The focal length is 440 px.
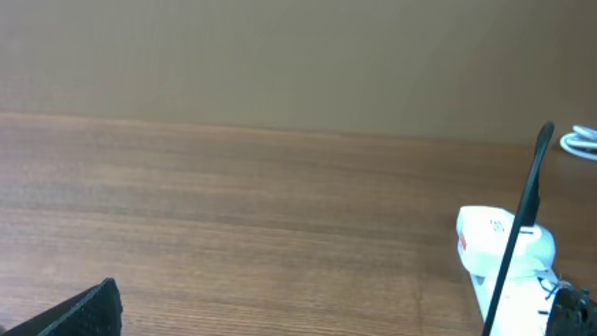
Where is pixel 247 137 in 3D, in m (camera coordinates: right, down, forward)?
(-0.068, -0.043, 0.617)

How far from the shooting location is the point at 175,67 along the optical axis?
622mm

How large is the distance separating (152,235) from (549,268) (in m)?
0.342

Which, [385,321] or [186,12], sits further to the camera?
[186,12]

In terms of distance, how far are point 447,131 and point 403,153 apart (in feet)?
0.290

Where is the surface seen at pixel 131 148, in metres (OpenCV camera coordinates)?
(-0.210, -0.026, 0.581)

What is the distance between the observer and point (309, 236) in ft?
1.386

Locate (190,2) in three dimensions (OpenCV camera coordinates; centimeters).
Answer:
(-13.9, -21.5, 57.6)

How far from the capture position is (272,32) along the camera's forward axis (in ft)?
1.908

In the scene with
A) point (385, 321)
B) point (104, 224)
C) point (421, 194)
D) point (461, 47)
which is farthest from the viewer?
point (461, 47)

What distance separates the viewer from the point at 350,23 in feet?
1.852

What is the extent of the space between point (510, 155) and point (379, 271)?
0.319 metres

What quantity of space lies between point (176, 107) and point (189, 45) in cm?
9.4

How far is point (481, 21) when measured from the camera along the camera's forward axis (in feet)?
1.781

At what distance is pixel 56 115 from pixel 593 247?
2.320ft

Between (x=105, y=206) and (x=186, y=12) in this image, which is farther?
(x=186, y=12)

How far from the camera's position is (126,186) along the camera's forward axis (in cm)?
50.0

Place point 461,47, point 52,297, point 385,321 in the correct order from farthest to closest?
point 461,47 → point 52,297 → point 385,321

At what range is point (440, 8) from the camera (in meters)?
0.542

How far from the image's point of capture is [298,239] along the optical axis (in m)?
0.420

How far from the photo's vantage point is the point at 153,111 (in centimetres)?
65.6

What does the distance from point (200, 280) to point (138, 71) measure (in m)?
0.371

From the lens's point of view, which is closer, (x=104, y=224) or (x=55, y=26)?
(x=104, y=224)
